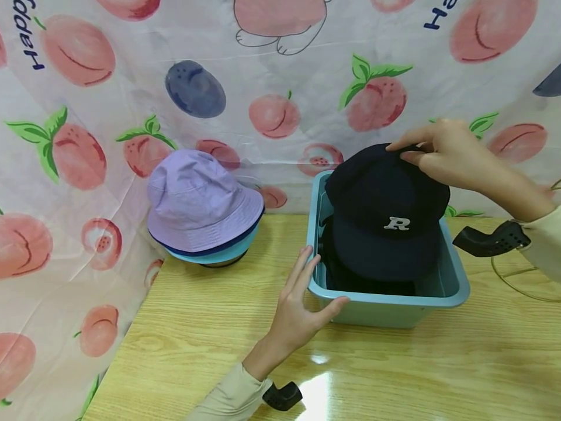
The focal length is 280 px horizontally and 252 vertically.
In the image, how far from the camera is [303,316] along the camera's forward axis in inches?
14.93

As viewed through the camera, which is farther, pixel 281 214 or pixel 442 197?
pixel 281 214

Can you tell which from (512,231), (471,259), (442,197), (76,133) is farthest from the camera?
(471,259)

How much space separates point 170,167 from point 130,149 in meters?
0.17

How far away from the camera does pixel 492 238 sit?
0.914ft

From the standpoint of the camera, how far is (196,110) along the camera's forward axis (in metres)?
0.52

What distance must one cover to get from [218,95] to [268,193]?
0.905 feet

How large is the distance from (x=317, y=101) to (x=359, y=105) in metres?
0.07

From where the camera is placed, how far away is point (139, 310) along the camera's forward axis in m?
0.59

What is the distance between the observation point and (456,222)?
64.5 centimetres

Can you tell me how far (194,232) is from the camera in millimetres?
515

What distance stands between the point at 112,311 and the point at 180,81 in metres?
0.47

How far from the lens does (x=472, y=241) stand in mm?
287

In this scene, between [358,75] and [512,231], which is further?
[358,75]

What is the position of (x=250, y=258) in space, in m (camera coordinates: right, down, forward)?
(-0.070, 0.127, 0.662)

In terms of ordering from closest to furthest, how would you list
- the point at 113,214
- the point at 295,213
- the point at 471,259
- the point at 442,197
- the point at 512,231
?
the point at 512,231 < the point at 442,197 < the point at 113,214 < the point at 471,259 < the point at 295,213

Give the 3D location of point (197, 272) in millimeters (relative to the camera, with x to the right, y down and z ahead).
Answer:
(-190, 158, 643)

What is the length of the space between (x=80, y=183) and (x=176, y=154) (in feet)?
0.50

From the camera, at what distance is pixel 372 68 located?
1.432 ft

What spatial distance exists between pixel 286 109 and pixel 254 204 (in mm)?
207

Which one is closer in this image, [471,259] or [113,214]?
[113,214]

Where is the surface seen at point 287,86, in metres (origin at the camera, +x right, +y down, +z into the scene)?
(0.012, -0.227, 0.463)

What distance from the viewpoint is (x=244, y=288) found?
0.60m
